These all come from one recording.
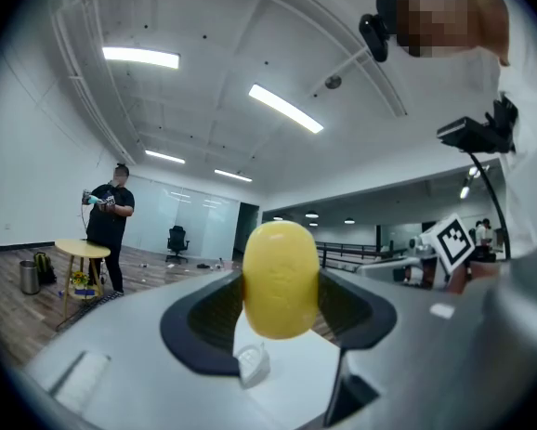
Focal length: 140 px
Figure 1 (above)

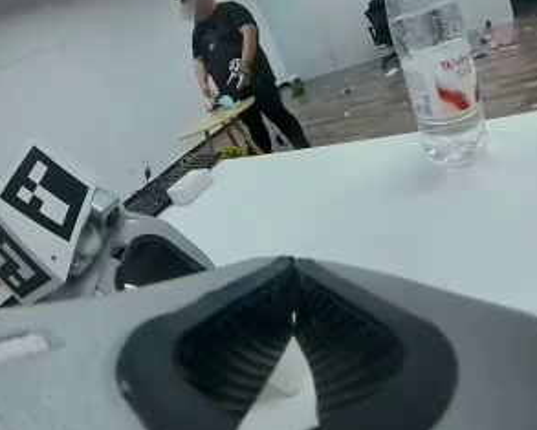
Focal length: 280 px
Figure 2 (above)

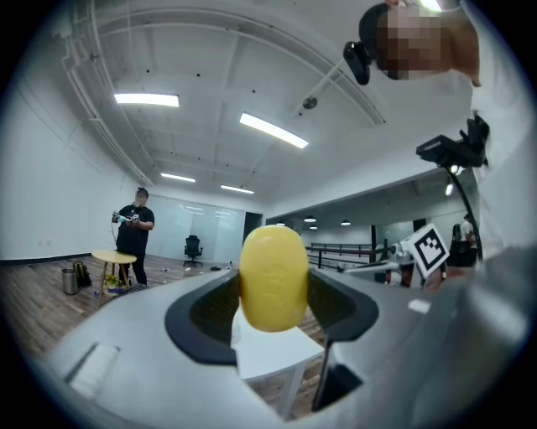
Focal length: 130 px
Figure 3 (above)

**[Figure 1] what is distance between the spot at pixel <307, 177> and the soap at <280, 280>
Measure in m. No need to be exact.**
4.0m.

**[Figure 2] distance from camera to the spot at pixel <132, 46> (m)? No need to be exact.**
3.1m.

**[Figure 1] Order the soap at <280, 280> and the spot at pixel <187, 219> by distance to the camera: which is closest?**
The soap at <280, 280>.

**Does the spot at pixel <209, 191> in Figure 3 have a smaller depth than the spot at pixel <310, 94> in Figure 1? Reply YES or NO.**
NO.

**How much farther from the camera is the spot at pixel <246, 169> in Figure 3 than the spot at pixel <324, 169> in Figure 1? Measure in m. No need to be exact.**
1.5m.

